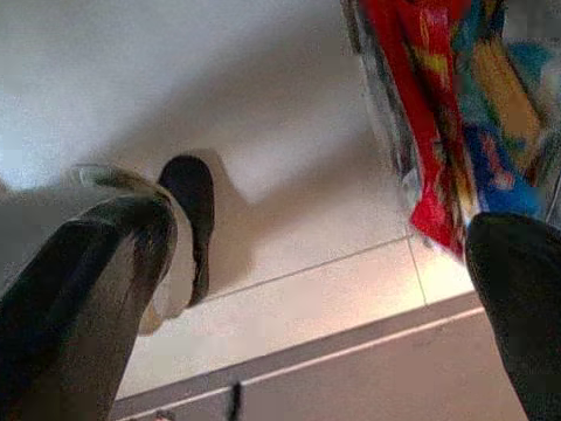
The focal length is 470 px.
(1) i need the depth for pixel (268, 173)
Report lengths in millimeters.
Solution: 621 mm
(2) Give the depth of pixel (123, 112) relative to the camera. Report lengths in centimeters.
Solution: 58.9 cm
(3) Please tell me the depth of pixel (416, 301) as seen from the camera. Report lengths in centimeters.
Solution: 67.2 cm
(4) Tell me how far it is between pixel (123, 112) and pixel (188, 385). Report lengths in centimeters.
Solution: 40.1 cm
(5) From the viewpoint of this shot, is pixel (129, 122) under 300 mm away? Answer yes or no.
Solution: no
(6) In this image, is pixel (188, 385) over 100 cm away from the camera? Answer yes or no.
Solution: no
